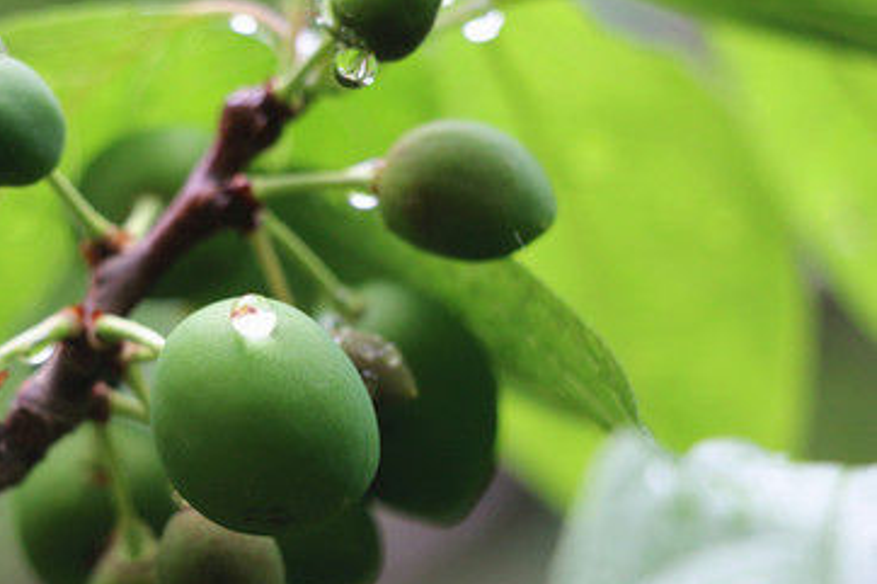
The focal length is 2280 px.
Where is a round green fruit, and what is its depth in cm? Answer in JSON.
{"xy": [439, 410], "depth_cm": 15.8}
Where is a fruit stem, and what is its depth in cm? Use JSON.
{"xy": [15, 350], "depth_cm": 15.0}
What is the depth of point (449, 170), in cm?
15.1
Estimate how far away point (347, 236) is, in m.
0.17
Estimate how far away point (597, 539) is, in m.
0.11
